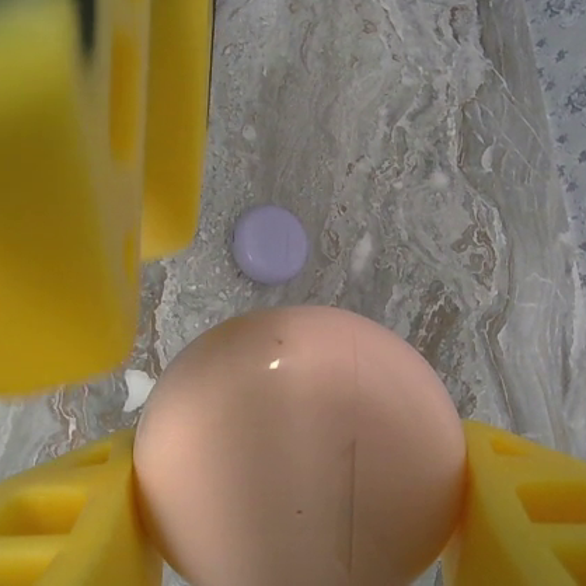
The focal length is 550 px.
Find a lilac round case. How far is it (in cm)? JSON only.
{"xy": [269, 246], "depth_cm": 33.2}
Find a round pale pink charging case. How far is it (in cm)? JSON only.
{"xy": [297, 439], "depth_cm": 7.2}
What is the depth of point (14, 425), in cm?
25.8
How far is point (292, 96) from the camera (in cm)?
39.5
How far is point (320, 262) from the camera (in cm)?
36.9
